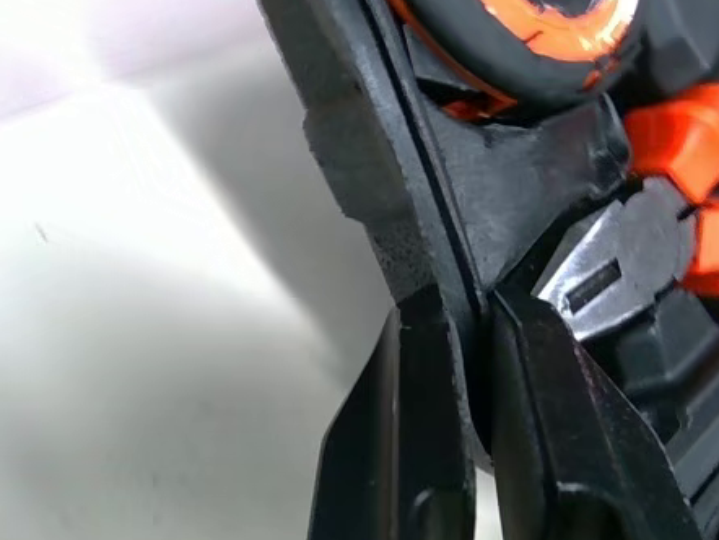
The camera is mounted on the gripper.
Question: Would you say the spot at pixel x=67, y=337 sits under 7 cm away from the camera?
Answer: No.

Question: I'm checking: the spot at pixel x=28, y=72 further than 47 cm from the camera?
Answer: No.

Question: How far does the spot at pixel x=183, y=98 lie from the point of view of this shot?
Answer: 19.4 cm.

Question: the camera and the spot at pixel x=547, y=101 more than 7 cm apart?
Answer: Yes.

Question: Given the spot at pixel x=254, y=319 and the spot at pixel x=635, y=422, return the one closer to the camera.
Answer: The spot at pixel x=635, y=422.

